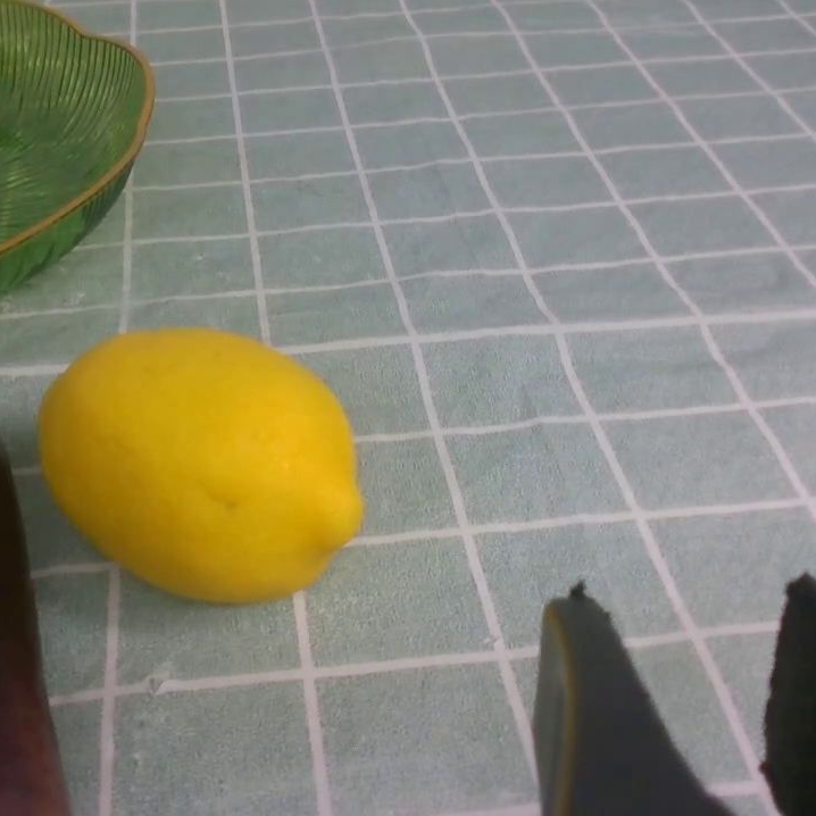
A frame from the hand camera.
[request] What's the range from the camera to the lemon, in mm?
[reply] around 232 millimeters
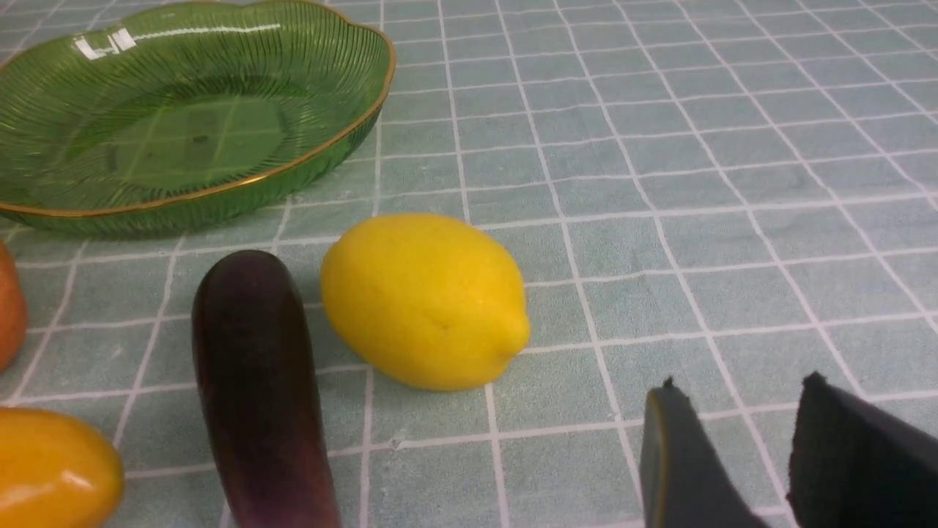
[request] What's the range from the camera to the eggplant, in mm?
[reply] around 216 millimeters
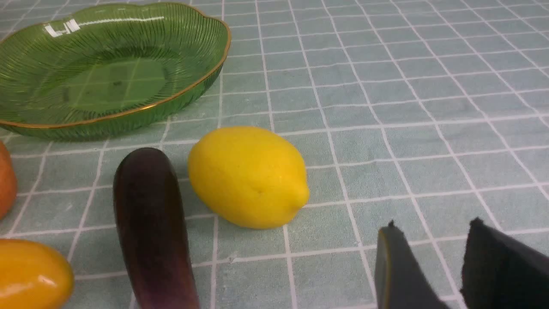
[request] What's the range from the camera to the mango, in mm?
[reply] around 204 millimeters
